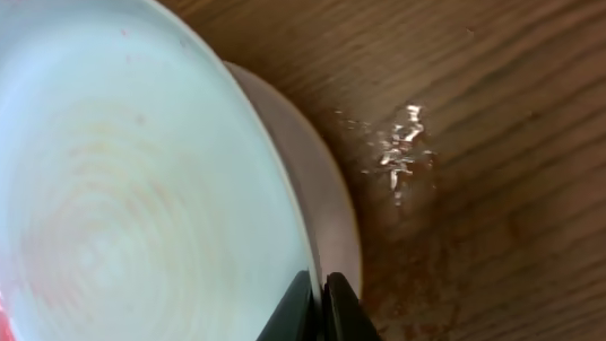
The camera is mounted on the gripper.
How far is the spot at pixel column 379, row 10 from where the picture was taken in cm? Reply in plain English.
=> I'd estimate 15.6 cm.
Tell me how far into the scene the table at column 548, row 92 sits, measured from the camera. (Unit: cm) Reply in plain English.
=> Somewhere near 13.7 cm.
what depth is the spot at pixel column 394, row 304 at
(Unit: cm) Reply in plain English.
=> 15.7 cm from the camera.
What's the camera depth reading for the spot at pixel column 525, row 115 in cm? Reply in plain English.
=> 14.0 cm or so.
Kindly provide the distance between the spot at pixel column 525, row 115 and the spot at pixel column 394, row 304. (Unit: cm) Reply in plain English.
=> About 9.4 cm, straight-line.
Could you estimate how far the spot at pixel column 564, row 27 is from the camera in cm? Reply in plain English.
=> Roughly 13.5 cm.
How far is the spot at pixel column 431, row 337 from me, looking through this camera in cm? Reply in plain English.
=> About 15.3 cm.
